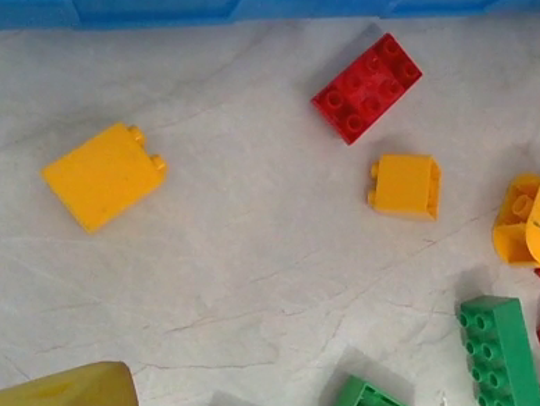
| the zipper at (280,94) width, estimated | Not in frame. |
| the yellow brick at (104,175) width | 4 cm. |
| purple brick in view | No. |
